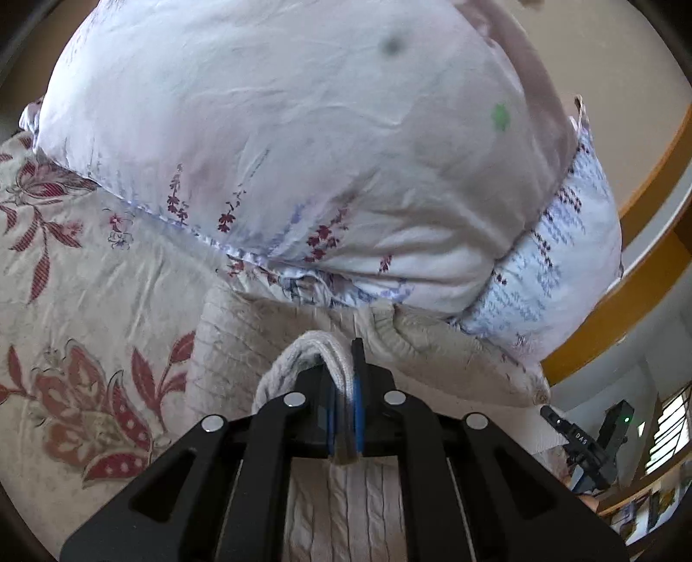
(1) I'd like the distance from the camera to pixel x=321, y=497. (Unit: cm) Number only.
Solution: 11.4
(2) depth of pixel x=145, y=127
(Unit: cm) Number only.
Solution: 10.0
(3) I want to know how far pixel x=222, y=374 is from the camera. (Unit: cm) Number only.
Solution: 12.4
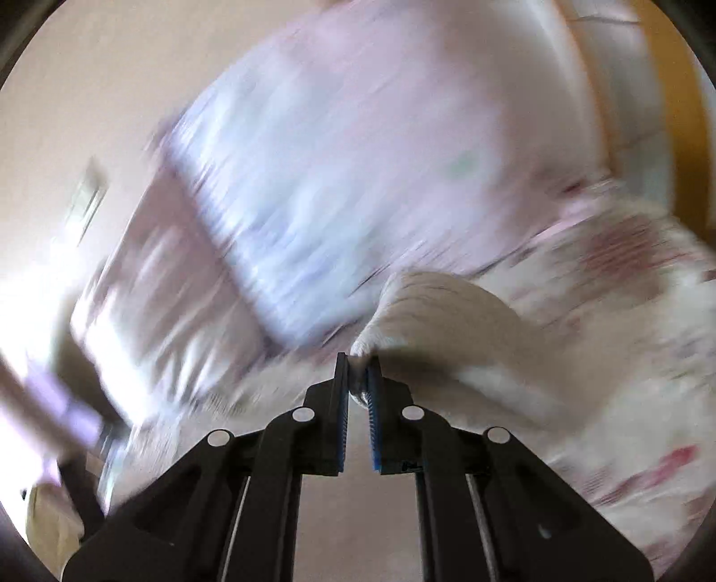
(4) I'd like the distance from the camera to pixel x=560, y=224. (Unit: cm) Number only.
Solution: 28.3
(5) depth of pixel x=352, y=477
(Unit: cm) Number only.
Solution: 20.8
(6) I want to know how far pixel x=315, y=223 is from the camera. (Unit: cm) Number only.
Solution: 29.3
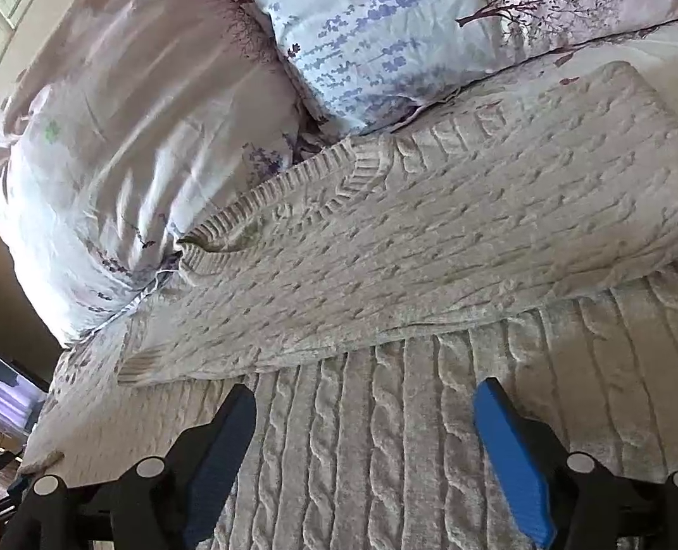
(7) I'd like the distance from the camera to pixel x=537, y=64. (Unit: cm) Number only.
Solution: 24.9
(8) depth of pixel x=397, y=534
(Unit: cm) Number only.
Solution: 10.1
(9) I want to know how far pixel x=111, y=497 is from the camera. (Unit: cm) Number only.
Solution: 6.5
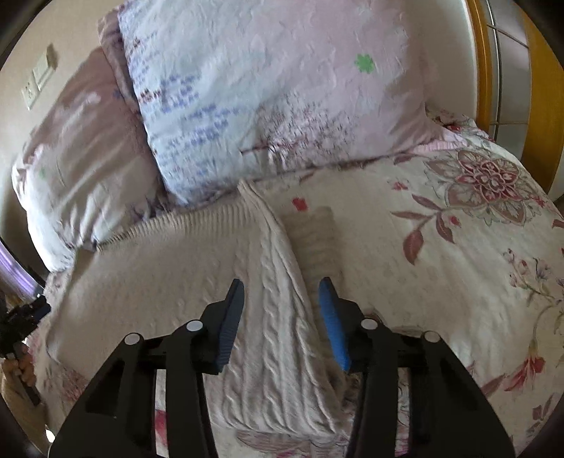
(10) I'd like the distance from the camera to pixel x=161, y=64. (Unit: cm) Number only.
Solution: 17.8
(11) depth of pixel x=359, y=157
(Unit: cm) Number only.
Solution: 25.5
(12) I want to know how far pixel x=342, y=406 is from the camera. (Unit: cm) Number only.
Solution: 9.8
